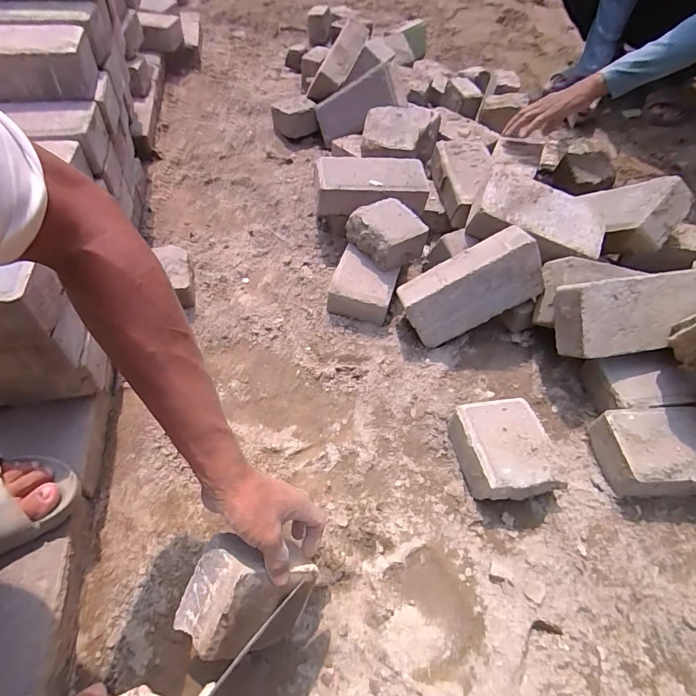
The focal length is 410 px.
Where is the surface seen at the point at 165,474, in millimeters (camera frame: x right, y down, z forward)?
(-241, 167, 522)

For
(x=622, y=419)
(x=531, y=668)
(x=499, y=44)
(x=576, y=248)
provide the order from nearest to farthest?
(x=531, y=668) < (x=622, y=419) < (x=576, y=248) < (x=499, y=44)

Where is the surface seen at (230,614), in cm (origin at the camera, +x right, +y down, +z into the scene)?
(-10.4, 23.4, 34.5)

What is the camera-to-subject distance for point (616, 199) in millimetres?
741

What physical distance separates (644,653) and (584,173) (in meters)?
0.852

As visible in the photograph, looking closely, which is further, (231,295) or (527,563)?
(231,295)

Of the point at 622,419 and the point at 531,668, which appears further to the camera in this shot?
the point at 622,419

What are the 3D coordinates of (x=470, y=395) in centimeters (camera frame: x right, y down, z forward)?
(19.0, 7.6, 66.0)

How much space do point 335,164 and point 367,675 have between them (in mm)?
771

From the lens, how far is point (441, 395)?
654 millimetres

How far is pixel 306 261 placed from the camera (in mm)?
809

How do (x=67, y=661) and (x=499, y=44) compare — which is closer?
(x=67, y=661)

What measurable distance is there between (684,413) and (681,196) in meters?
0.340

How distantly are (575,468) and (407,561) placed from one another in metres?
0.273

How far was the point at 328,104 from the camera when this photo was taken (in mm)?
1034

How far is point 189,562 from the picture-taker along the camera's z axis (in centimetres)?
46.1

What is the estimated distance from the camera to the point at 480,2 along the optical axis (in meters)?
1.665

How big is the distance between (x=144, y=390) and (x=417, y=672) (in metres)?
0.396

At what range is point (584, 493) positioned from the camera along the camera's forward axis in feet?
1.834

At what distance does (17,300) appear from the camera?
371 mm

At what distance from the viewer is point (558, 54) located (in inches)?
52.08

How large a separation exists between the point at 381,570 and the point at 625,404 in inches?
15.99

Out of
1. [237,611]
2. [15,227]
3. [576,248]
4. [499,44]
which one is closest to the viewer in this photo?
[15,227]
